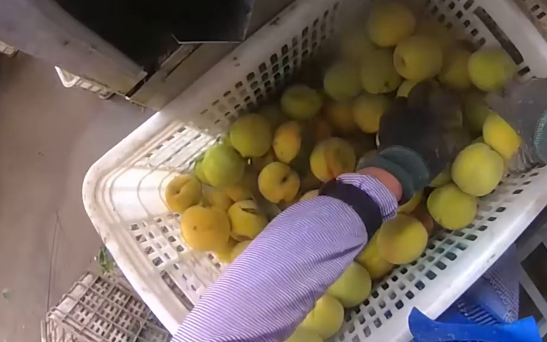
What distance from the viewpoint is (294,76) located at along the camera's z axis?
21.22 inches

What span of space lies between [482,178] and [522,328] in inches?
6.96

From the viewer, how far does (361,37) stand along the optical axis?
1.584 ft

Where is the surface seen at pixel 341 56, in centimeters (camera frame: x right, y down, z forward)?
(9.5, -16.5, 50.8)

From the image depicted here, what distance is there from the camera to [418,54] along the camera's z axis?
42.5 centimetres

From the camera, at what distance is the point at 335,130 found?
550 mm

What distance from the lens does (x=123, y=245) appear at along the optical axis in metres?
0.366

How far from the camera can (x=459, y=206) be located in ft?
1.332

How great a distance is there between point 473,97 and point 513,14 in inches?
5.30

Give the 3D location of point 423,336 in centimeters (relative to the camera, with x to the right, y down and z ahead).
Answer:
(12.2, 14.6, 27.7)

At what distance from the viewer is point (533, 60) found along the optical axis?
13.48 inches

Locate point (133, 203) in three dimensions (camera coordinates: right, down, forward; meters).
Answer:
(-0.181, 0.043, 0.448)

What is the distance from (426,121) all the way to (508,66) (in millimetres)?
133

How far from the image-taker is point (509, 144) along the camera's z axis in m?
0.371

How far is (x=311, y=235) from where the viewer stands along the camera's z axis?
297 mm

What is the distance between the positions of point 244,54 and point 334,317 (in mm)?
323
